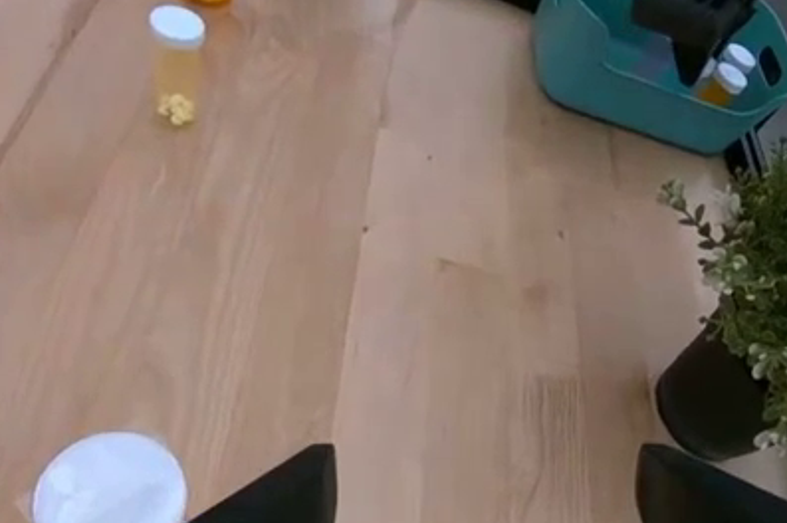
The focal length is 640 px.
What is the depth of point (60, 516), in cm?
19.5
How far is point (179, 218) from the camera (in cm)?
34.0
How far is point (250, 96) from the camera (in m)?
0.402
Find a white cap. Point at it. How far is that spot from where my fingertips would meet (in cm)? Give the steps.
Where the fingertips would meet: at (485, 468), depth: about 10.9 cm
White cap: at (171, 30), depth: about 32.3 cm
Forward = object depth - fingertip depth = 32.3 - 10.9 = 21.4 cm
Right of the fingertips: about -13.8 cm
Down from the fingertips: about -18.5 cm
Distance = sqrt(forward^2 + right^2 + down^2) = sqrt(21.4^2 + (-13.8)^2 + (-18.5)^2) = 31.5 cm
